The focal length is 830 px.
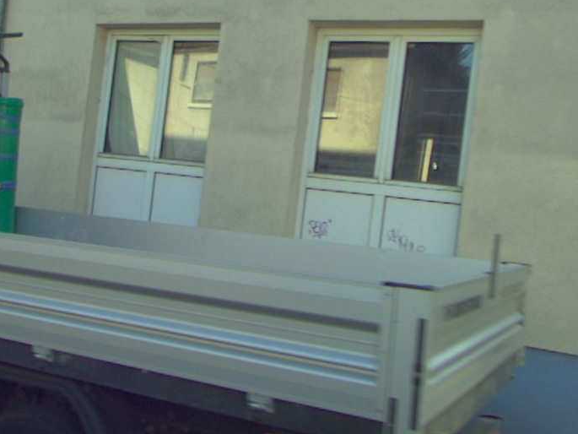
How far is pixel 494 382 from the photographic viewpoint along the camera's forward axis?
12.2 ft

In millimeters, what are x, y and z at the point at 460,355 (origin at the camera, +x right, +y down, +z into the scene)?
(546, 441, 2907)

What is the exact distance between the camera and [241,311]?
9.00ft

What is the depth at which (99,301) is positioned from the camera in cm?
294

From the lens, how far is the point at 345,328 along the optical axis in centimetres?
261

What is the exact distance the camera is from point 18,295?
306 cm

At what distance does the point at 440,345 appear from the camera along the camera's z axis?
2.70 meters

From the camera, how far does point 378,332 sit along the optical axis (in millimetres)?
2556

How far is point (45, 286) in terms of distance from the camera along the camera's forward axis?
3.04m

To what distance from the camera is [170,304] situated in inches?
111
